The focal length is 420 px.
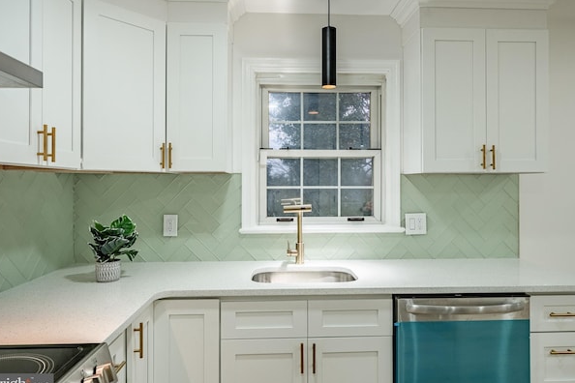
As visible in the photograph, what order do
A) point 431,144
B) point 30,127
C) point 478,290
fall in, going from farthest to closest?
point 431,144 → point 478,290 → point 30,127

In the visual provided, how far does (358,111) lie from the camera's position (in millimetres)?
2763

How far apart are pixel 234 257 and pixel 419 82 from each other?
1486 mm

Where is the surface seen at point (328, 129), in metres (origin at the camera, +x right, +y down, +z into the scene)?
(0.27, -0.41, 2.74)

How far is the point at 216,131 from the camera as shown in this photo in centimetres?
221

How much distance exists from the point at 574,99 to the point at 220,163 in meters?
2.26

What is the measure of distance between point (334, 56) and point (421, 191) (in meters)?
0.99

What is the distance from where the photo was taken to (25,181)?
6.71 ft

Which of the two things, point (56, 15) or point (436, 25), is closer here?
point (56, 15)

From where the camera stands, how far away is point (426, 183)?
261cm

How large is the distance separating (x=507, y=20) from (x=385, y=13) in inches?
27.3

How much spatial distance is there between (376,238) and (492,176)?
32.7 inches

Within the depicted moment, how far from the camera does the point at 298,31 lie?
8.49ft

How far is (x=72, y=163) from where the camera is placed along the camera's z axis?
5.94 feet

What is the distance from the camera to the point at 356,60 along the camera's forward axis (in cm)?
260

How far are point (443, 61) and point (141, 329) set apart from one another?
2018mm

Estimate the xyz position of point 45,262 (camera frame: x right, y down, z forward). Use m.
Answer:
(-1.26, 0.37, 2.21)

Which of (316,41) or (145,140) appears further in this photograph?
(316,41)

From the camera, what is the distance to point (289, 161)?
2737 millimetres

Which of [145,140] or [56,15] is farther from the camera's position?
[145,140]

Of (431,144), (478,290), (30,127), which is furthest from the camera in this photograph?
(431,144)

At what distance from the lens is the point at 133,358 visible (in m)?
1.65

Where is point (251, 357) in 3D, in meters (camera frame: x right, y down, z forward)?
(-0.17, 0.76, 1.93)
